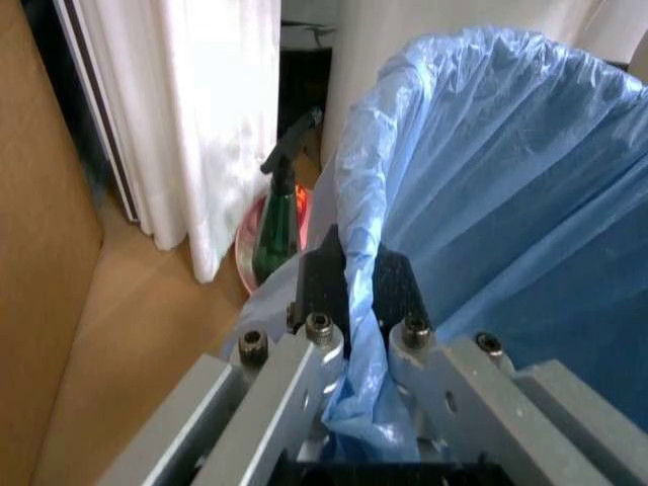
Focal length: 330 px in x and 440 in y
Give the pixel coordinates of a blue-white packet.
No blue-white packet visible
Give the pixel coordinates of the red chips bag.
No red chips bag in view
Find the green spray bottle. Give the pixel, then the depth in cm.
(278, 217), 45.9 centimeters
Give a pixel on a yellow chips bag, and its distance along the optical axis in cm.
Can't see any yellow chips bag
